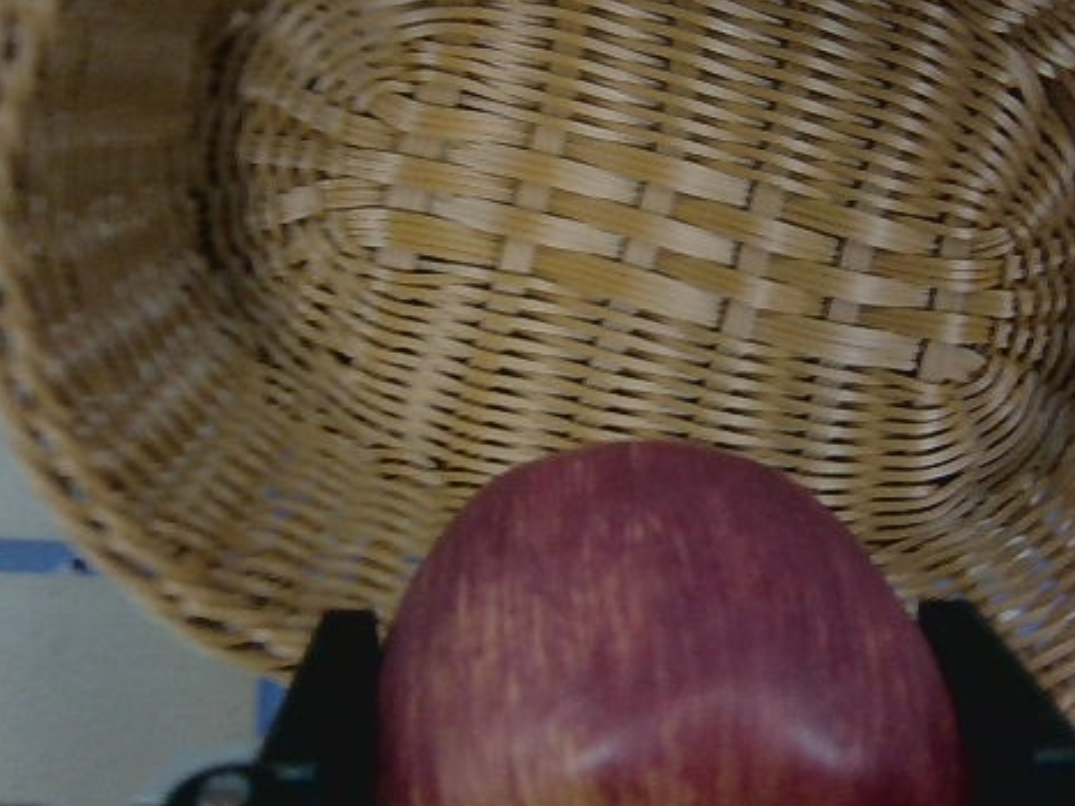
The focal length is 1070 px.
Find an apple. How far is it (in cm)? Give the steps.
Pixel: (643, 627)
Opposite edges: (392, 627), (915, 627)
Size in pixels = 915 - 392 = 523 px
Physical size ≈ 6.5 cm
Distance = focal length × physical size / size in pixels = 1070 × 6.5 / 523 = 13.3 cm
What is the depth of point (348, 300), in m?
0.273
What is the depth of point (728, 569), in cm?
12.8
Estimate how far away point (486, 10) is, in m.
0.265
